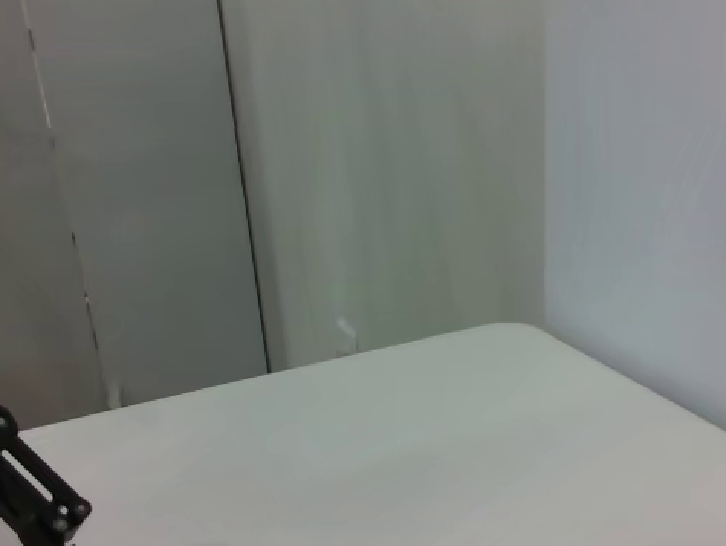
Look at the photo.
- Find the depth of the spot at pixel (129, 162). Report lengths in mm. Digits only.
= 2070
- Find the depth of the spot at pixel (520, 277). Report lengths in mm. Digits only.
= 1094
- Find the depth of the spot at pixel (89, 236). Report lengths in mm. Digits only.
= 2088
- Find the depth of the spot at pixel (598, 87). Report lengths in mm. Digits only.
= 664
